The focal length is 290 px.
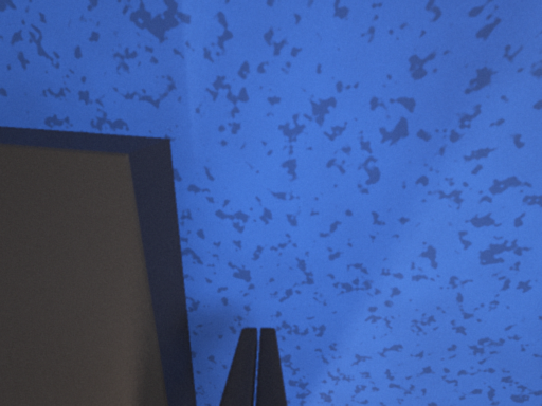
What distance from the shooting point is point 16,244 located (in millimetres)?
108

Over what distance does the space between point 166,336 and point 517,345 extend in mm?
148

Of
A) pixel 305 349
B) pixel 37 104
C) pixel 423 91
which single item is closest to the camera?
pixel 423 91

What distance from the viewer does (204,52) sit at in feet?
0.319

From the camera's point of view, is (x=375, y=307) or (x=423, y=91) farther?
(x=375, y=307)

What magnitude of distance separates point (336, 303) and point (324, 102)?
0.086 m

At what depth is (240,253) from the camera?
12.6 cm

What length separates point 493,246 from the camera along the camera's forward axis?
107 millimetres

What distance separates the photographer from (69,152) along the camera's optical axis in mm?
89

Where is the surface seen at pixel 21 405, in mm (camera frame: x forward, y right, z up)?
(154, -133, -108)

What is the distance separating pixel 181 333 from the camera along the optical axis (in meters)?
0.140

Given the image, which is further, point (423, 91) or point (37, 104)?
point (37, 104)

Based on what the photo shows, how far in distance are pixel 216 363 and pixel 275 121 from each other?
132 mm

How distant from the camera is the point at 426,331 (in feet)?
0.414

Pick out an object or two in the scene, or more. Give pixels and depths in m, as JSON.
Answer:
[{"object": "box", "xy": [91, 272], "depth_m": 0.107}]

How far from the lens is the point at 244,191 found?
11.5 centimetres

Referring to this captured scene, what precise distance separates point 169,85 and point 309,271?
9.2cm

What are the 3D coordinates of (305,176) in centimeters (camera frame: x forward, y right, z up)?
(10.8, 1.3, 1.0)
